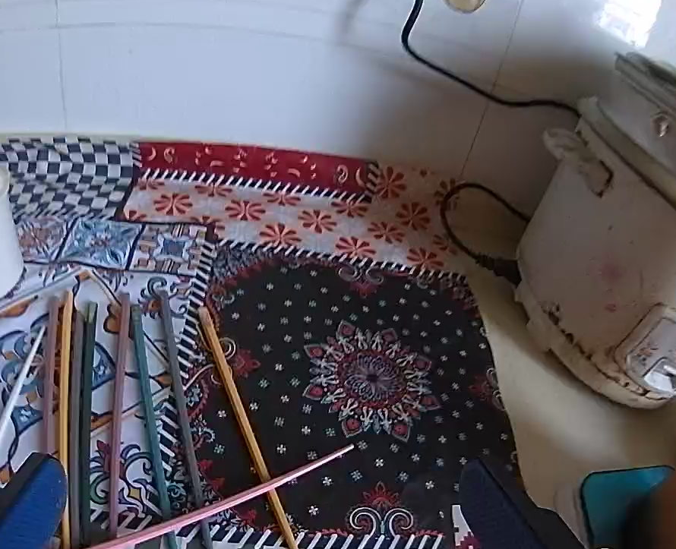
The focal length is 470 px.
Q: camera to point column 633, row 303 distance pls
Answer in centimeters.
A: 35.1cm
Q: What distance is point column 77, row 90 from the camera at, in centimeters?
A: 45.2cm
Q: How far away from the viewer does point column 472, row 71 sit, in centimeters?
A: 48.3cm
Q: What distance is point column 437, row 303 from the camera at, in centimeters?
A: 43.8cm
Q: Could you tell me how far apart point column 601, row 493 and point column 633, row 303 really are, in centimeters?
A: 16.3cm
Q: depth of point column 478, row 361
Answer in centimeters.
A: 39.9cm
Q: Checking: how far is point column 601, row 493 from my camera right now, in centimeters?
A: 32.5cm
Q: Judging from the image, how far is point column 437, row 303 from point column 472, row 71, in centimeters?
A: 26.7cm
